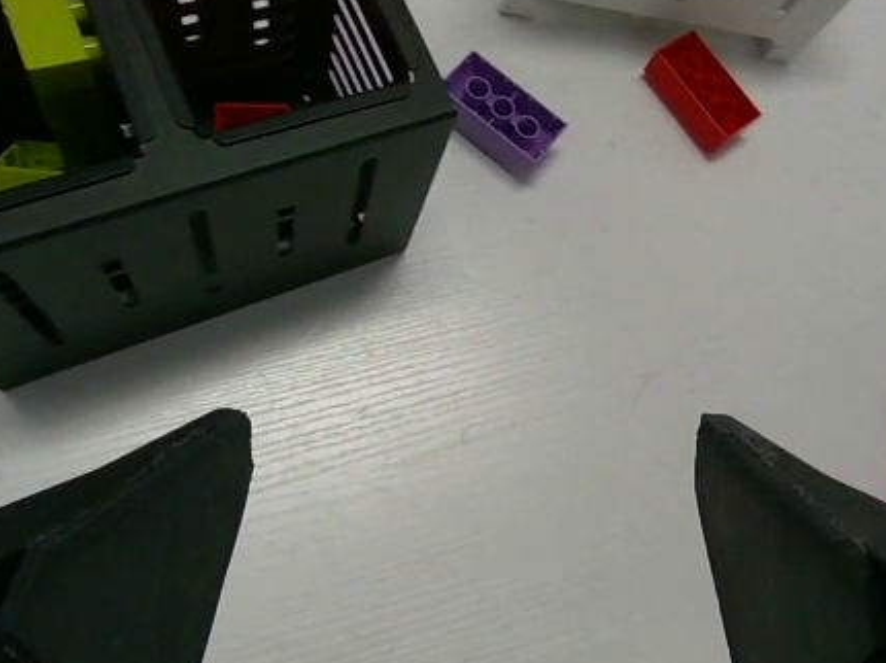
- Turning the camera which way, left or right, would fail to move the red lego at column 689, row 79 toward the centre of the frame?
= left
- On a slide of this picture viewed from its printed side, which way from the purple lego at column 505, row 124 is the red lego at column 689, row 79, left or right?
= right
